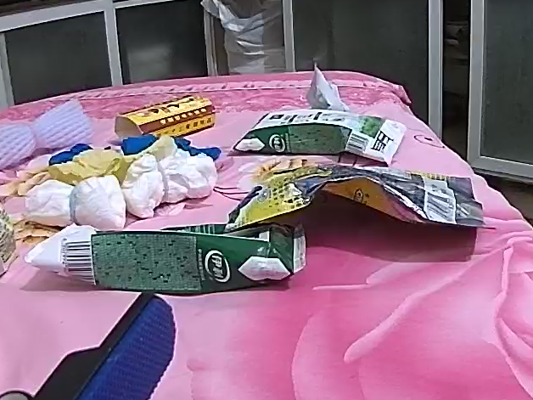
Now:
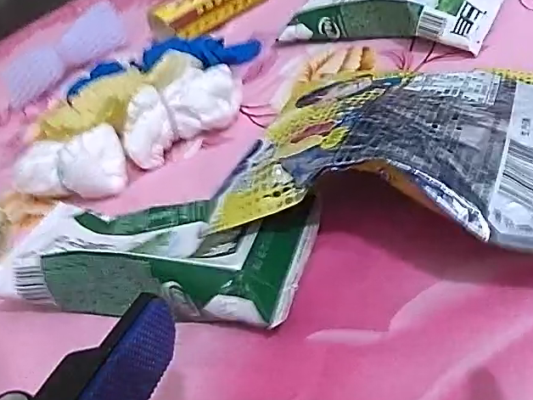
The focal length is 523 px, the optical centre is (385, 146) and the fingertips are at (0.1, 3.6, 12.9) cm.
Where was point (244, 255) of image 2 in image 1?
[267, 237]
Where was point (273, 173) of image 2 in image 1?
[288, 188]
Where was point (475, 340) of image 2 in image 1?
[425, 282]
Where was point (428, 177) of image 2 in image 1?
[390, 191]
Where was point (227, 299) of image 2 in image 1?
[260, 259]
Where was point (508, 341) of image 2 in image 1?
[446, 283]
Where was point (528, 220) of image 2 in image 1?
[445, 220]
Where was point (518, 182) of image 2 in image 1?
[436, 206]
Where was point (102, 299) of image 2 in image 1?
[139, 274]
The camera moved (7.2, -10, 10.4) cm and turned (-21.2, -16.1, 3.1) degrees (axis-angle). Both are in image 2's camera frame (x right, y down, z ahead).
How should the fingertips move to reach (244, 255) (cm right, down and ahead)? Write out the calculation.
Same point in image 1: (267, 237)
Lens distortion: small
With the camera's turn undone = (267, 237) rotated by (21.2, 16.1, -3.1) degrees = (417, 42)
Shift in y = 42 - 255 = -213 px
Pixels from centre = 42 - 146 = -104 px
Depth = (focal length * move down - pixels from centre * move ahead) / shift = (523 * (-10) - (-104) * 10.4) / (-213) = (-5230 - (-1081.6)) / (-213) = -4148.4 / (-213) = 19.5 cm
Right of the camera: about -5.5 cm
Down from the camera: about 4.2 cm
Offset = (right, down, depth) - fingertips = (-5.5, 4.2, 19.5) - (0.1, 3.6, 12.9) = (-5.6, 0.6, 6.6) cm
Is that point where the fingertips would close? no
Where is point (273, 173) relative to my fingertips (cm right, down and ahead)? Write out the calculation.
Same point in image 1: (288, 188)
Lens distortion: small
With the camera's turn undone = (288, 188) rotated by (21.2, 16.1, -3.1) degrees = (434, -9)
Shift in y = -9 - 173 = -182 px
Pixels from centre = -9 - 146 = -155 px
Depth = (focal length * move down - pixels from centre * move ahead) / shift = (523 * (-10) - (-155) * 10.4) / (-182) = (-5230 - (-1612)) / (-182) = -3618 / (-182) = 19.9 cm
Right of the camera = (x - centre x) * depth / focal length = (273 - 385) * 19.9 / 523 = -4.3 cm
Down from the camera = (y - centre y) * depth / focal length = (173 - 146) * 19.9 / 523 = 1.0 cm
Offset = (right, down, depth) - fingertips = (-4.3, 1.0, 19.9) - (0.1, 3.6, 12.9) = (-4.4, -2.6, 7.0) cm
Is that point where the fingertips would close? no
